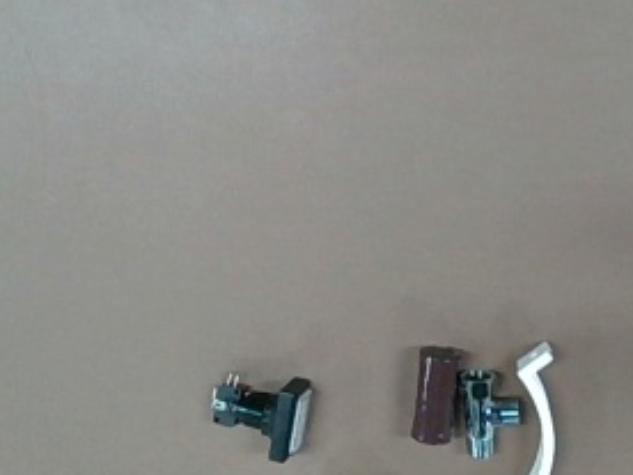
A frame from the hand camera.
the spot at (416,189) distance from viewpoint ... 59.9cm
the spot at (131,473) depth from viewpoint ... 66.0cm
the spot at (131,473) ↔ the spot at (108,439) distance ... 3.0cm
the spot at (411,148) z-depth ... 59.5cm
